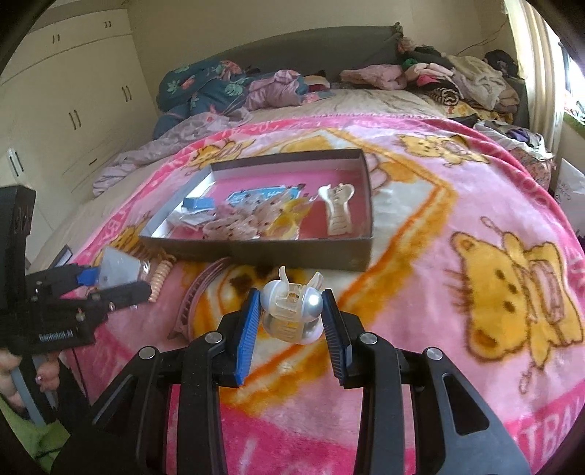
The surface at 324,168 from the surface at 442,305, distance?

29 cm

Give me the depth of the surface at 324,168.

38 cm

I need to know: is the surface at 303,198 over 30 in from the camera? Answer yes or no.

no

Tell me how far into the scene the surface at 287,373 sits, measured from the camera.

16 cm

